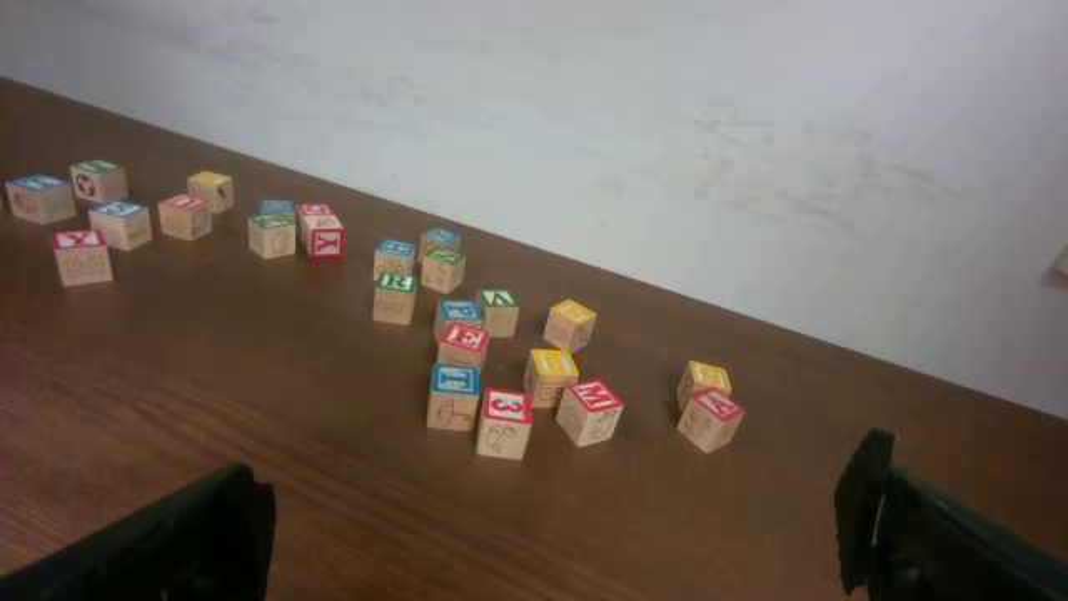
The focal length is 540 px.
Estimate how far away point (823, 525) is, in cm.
35.0
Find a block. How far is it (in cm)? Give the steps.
Location: (506, 418)
Edge pixels: (501, 456), (509, 391)
Size in pixels = √((509 − 501)² + (456 − 391)²) = 65 px
Real size ≈ 4.0 cm
Depth = focal length × real size / size in pixels = 540 × 4.0 / 65 = 33.2 cm
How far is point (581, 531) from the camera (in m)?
0.30
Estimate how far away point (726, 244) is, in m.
0.58
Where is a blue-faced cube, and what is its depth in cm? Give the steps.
Location: (120, 217)
Edge pixels: (120, 201), (120, 249)
Size in pixels = 249 − 201 = 48 px
Real size ≈ 4.2 cm
Depth = focal length × real size / size in pixels = 540 × 4.2 / 48 = 47.2 cm
